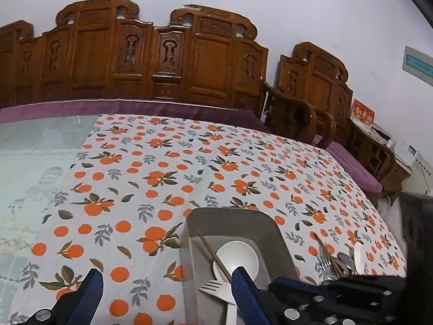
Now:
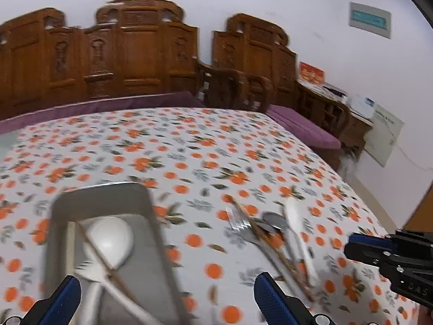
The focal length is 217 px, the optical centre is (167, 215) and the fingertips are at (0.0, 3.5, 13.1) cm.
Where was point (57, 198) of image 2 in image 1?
[189, 211]
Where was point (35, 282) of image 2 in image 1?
[152, 298]
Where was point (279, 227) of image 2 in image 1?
[350, 267]
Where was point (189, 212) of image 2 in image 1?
[288, 243]
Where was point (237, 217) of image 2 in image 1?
[321, 254]
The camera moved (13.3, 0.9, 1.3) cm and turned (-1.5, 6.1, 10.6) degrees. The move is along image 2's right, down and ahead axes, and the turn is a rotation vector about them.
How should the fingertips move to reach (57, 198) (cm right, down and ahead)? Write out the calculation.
Same point in image 1: (189, 211)
Lens distortion: too large to triangulate
Depth by eye ~ 23.8 cm
Right of the camera ~ -13.4 cm
Down from the camera ~ -2.1 cm
Offset = (right, down, depth) - fingertips = (-13.4, -2.1, 23.8) - (0.0, 3.5, 13.1) = (-13.4, -5.6, 10.7) cm
If I closed now, would that point be between the fingertips? no
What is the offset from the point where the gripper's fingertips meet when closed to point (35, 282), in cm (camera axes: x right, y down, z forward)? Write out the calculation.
Same point in image 1: (152, 298)
Lens distortion: too large to triangulate
Depth by eye ~ 21.4 cm
Right of the camera ~ -15.8 cm
Down from the camera ~ 8.0 cm
Offset = (right, down, depth) - fingertips = (-15.8, 8.0, 21.4) - (0.0, 3.5, 13.1) = (-15.8, 4.5, 8.3) cm
If I closed now, would that point be between the fingertips? no
